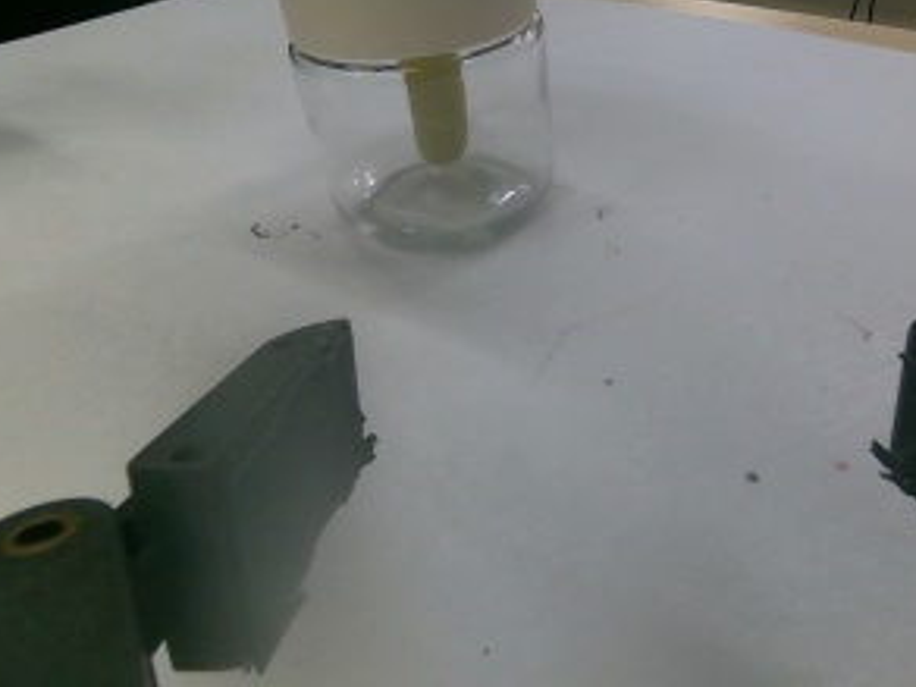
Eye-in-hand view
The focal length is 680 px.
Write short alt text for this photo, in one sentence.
A clear glass container with a cream top stands on a white surface beyond an open dark gripper.

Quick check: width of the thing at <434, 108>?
The thing at <434, 108>: about 0.6 inches.

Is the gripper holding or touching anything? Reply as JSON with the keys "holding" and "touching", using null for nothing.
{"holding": null, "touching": null}

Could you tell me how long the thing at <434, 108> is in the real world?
Looks like 1.3 inches.

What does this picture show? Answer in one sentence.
It shows the worn, dark jaws of an open gripper over a white, slightly marked surface, with a clear glass container ahead that has a cream upper part and a yellowish-green rod hanging inside.

